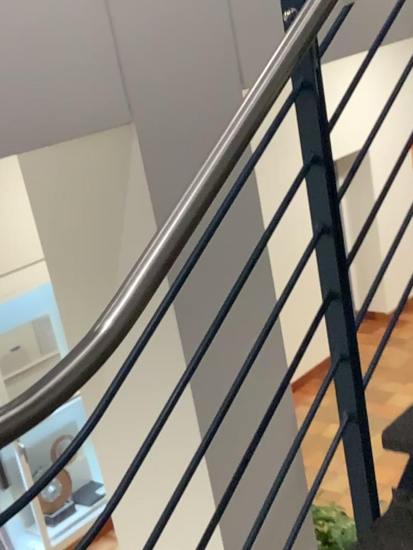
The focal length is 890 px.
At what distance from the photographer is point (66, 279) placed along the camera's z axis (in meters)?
2.93

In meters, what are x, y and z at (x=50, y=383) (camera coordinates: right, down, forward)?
(-0.18, 0.13, 1.03)

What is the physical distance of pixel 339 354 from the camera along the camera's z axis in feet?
5.66

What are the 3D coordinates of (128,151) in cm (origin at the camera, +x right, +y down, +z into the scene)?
(-23, -36, 268)

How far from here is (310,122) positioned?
5.14 feet

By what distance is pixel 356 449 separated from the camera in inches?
69.0

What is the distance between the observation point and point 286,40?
1424mm

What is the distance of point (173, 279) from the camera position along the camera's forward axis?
4.26ft

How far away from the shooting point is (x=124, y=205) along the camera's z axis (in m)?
2.75

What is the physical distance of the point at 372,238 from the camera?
1.79 meters

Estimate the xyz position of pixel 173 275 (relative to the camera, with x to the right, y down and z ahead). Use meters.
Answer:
(-0.05, 0.00, 1.29)

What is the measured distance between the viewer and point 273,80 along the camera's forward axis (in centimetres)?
140
